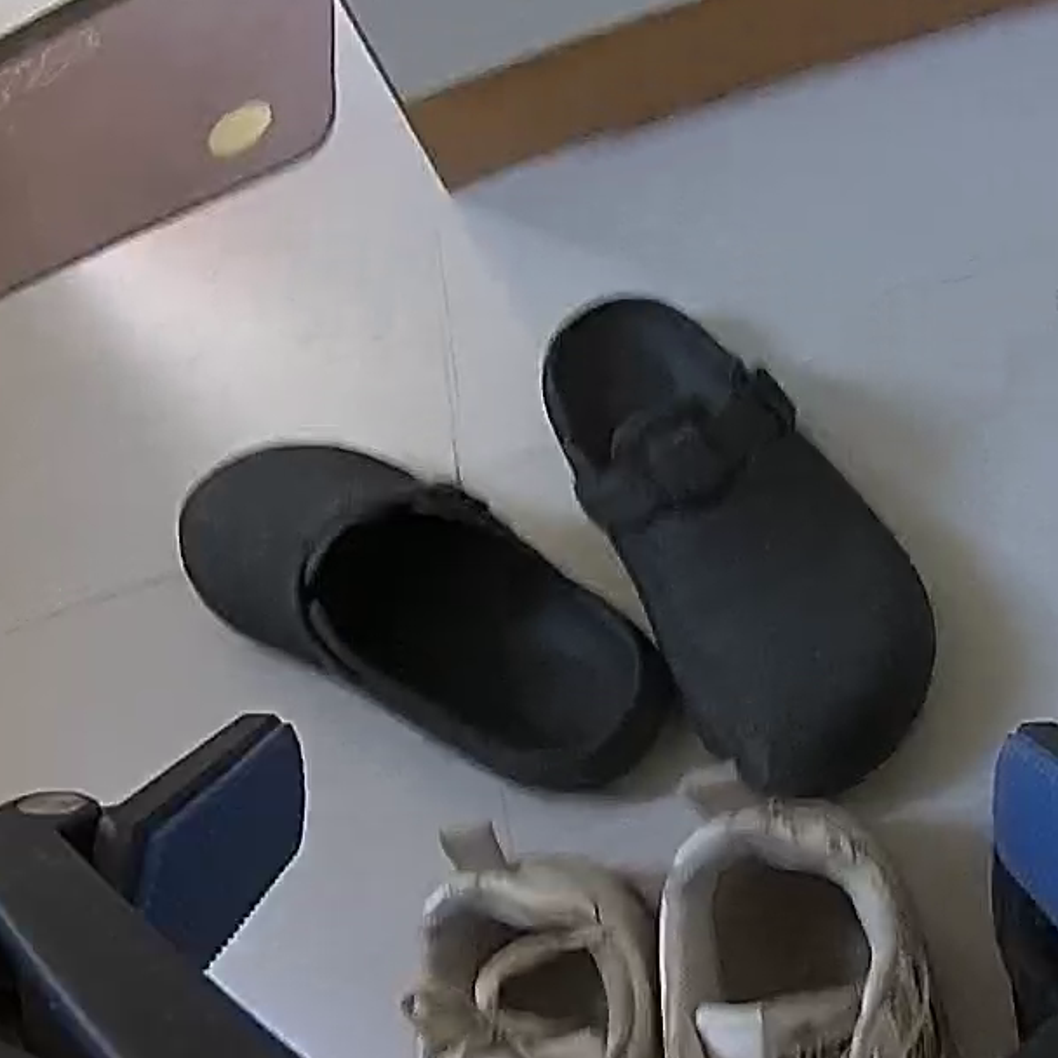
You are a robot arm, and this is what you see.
Operator: which way does the dark slipper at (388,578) need to move to get to the brown doormat? left or right?
Robot: Left.
Operator: With the gripper camera view in mind, would the dark slipper be narrower than 0.057 m? Yes or no?
Robot: No.
Operator: Taking the brown doormat as the reference, is the dark slipper farther or closer from the camera's point of view?
Robot: Closer.
Operator: Ignoring horizontal offset, is the dark slipper down or up from the brown doormat in the frame?
Robot: Down.
